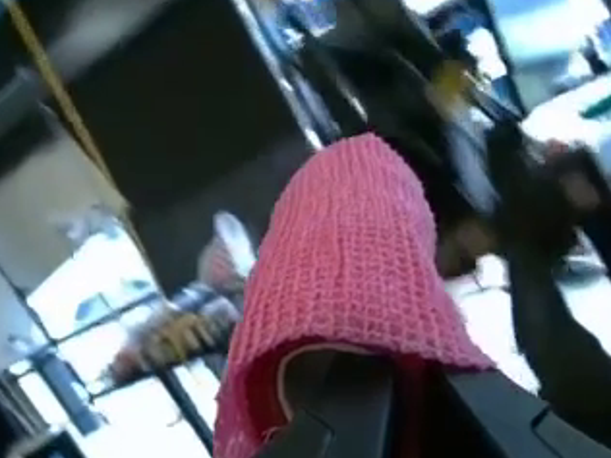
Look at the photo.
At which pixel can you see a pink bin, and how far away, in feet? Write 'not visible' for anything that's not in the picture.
not visible

